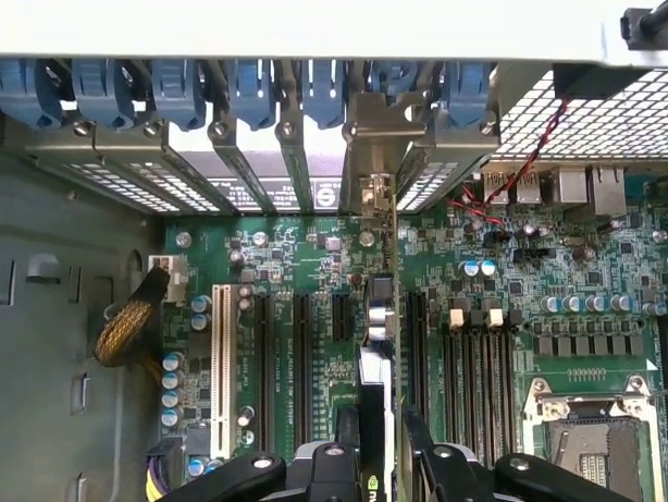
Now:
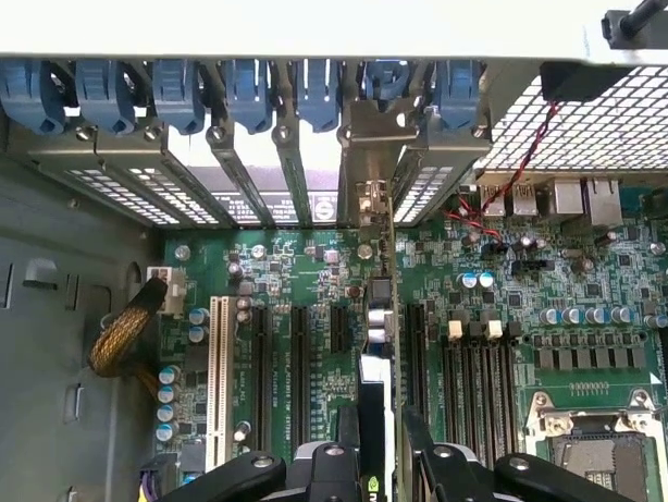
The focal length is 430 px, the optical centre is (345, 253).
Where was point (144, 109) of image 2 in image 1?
[143, 103]
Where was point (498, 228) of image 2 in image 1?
[501, 215]
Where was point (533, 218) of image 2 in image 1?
[536, 206]
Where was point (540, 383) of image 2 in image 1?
[538, 369]
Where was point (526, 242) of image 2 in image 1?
[528, 230]
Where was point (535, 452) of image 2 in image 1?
[532, 436]
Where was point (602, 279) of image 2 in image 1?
[603, 267]
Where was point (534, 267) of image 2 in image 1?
[536, 255]
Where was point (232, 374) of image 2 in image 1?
[235, 360]
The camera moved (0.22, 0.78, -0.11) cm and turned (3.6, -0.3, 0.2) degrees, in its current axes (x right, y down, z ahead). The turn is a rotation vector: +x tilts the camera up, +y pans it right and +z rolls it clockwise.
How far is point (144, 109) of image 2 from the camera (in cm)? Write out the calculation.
In image 1: (143, 103)
Lens distortion: small
Without the rotation = (143, 103) rotated by (-3.6, 0.3, -0.2) degrees = (149, 134)
Parallax in y = 134 - 109 = 25 px
Pixels from centre = 134 - 253 = -119 px
Depth = (focal length * move down - pixels from centre * move ahead) / parallax = (430 * 0.78 - (-119) * (-0.11)) / 25 = (335.4 - 13.09) / 25 = 322.31 / 25 = 12.9 cm
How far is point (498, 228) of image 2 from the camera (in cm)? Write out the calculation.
In image 1: (501, 215)
Lens distortion: small
Without the rotation = (501, 215) rotated by (-3.6, 0.3, -0.2) degrees = (503, 242)
Parallax in y = 242 - 228 = 14 px
Pixels from centre = 242 - 253 = -11 px
Depth = (focal length * move down - pixels from centre * move ahead) / parallax = (430 * 0.78 - (-11) * (-0.11)) / 14 = (335.4 - 1.21) / 14 = 334.19 / 14 = 23.9 cm
